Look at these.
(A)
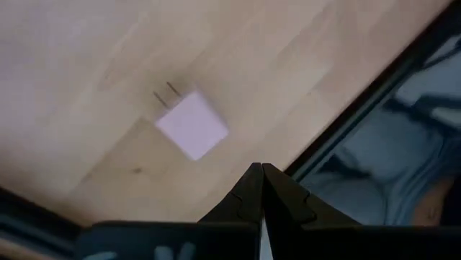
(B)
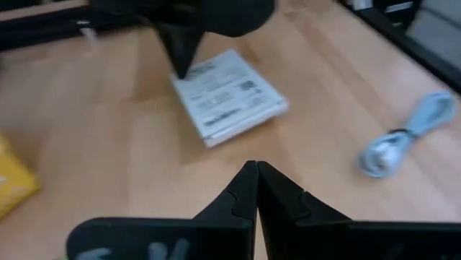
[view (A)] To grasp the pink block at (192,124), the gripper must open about 3.7 centimetres.
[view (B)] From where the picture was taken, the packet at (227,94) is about 23.7 centimetres away.
